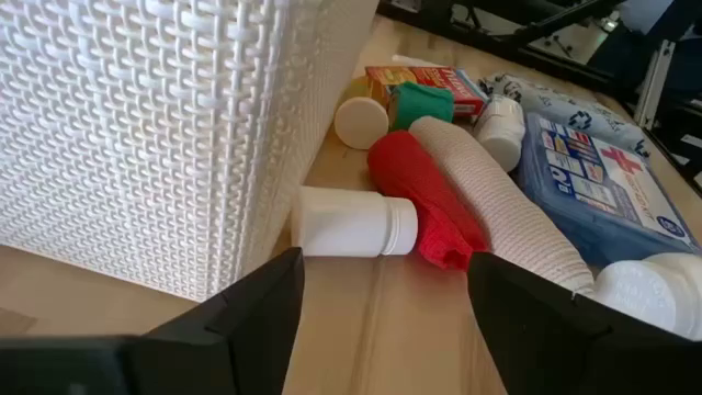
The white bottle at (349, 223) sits 0.200 meters from the camera.
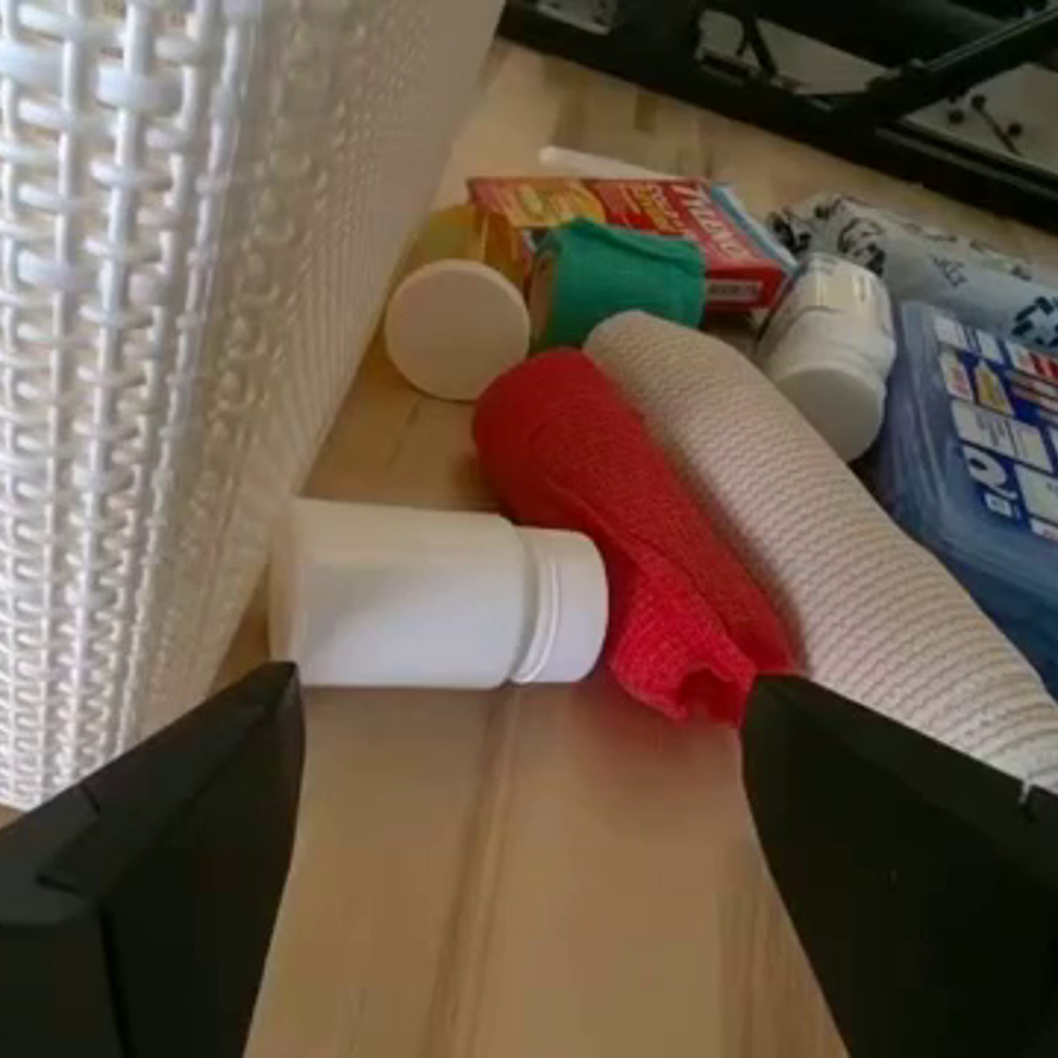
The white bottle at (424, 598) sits 0.199 meters from the camera.
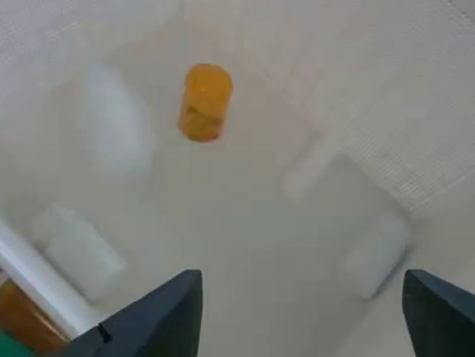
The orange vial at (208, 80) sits 0.353 meters from the camera.
